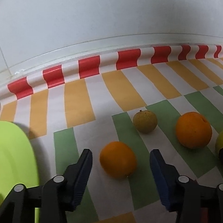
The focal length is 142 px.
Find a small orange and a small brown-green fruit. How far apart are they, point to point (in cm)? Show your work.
Small orange: pixel (118, 159), depth ≈ 11.6 cm
Small brown-green fruit: pixel (145, 121), depth ≈ 15.1 cm
Gap across the image ≈ 4.1 cm
Depth gap = 15.1 - 11.6 = 3.5 cm
Straight-line distance = √(gap across the image² + depth gap²) = √(4.1² + 3.5²) = 5.4 cm
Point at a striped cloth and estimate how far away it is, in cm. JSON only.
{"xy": [76, 107], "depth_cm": 19.8}
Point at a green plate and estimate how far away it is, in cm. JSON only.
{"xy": [6, 143], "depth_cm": 13.9}
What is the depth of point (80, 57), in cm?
22.5
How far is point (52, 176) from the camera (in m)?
0.13
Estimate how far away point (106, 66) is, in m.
0.25
